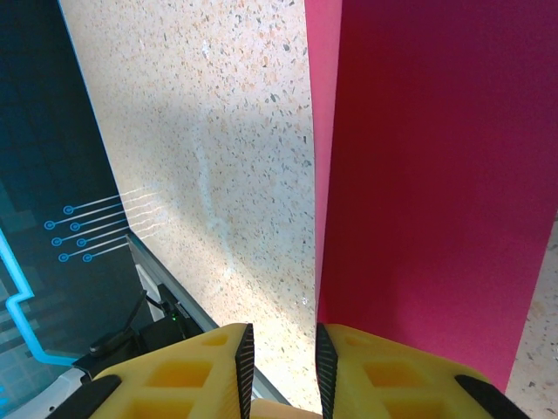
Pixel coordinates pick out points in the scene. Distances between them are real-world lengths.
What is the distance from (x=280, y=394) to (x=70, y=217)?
57.6 cm

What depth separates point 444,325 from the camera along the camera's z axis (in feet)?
0.436

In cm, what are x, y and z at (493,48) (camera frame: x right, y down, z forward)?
(5.7, -4.4, 9.0)

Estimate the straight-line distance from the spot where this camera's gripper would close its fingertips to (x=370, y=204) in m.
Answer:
0.072

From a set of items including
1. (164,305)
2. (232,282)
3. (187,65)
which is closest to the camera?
(187,65)

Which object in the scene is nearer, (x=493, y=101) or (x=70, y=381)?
(x=493, y=101)

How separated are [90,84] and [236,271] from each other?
43.3 centimetres

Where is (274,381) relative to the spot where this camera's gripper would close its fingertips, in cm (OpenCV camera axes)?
(-0.7, 11.9, 21.7)

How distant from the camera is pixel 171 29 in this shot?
242 millimetres

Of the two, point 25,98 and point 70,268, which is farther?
point 70,268

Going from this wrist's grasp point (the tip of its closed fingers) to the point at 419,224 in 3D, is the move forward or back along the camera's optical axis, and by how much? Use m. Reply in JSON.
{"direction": "forward", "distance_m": 0.034}

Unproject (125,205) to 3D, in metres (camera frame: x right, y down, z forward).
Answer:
(-0.286, -0.014, 0.631)

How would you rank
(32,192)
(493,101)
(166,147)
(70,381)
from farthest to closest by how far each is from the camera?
(32,192) → (70,381) → (166,147) → (493,101)

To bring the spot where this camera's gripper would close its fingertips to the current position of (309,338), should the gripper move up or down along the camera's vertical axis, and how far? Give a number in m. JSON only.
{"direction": "down", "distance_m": 0.050}

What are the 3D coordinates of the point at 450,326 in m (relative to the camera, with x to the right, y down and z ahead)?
(0.066, 0.044, 0.131)

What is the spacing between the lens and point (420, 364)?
0.216 feet

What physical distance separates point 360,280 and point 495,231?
0.069 metres

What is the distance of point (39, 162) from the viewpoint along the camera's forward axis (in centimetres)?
62.0

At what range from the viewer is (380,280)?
0.500 feet

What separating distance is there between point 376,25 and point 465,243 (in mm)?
79

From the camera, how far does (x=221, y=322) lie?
0.382m

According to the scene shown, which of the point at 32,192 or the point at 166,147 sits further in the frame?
the point at 32,192

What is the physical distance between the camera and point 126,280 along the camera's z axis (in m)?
0.778

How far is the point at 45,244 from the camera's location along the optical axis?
662 mm

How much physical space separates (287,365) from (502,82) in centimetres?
24.9

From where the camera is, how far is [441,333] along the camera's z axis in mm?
135

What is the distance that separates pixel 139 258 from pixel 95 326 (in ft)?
0.715
